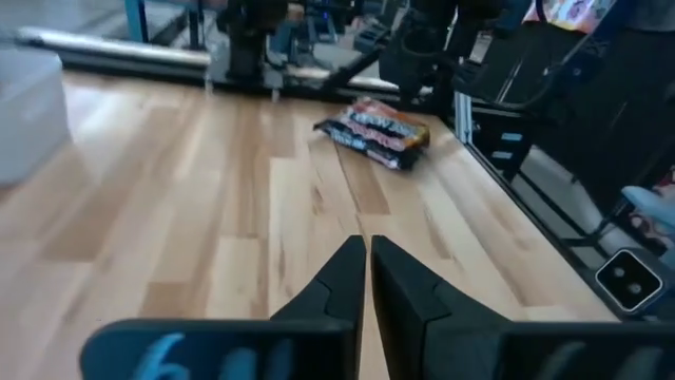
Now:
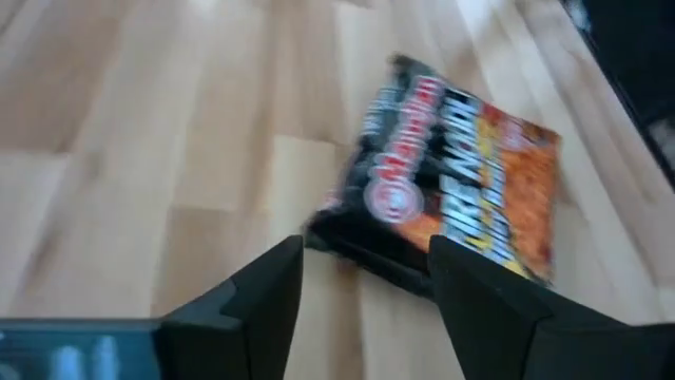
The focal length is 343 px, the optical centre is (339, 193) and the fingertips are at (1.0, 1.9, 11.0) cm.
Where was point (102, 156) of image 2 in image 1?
[113, 259]
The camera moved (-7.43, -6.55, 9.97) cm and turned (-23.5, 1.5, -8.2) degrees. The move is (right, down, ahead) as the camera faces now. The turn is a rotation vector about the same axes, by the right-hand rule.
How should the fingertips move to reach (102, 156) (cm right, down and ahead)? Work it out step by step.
Same point in image 1: (113, 259)
Lens distortion: small
With the camera's turn undone = (113, 259) rotated by (23.5, -1.5, 8.2) degrees = (97, 81)
Parallax in y = 81 - 156 = -75 px
Pixels from centre = 81 - 193 = -112 px
Depth = (focal length · move down - pixels from centre · move ahead) / parallax = (343 · (-6.55) - (-112) · 9.97) / (-75) = (-2246.65 - (-1116.64)) / (-75) = -1130.01 / (-75) = 15.1 cm
Right of the camera ≈ -10.6 cm
Down from the camera ≈ -1.6 cm
Offset = (right, down, depth) - fingertips = (-10.6, -1.6, 15.1) - (1.0, 1.9, 11.0) = (-11.6, -3.5, 4.1) cm
Would the fingertips close on that exact spot? no
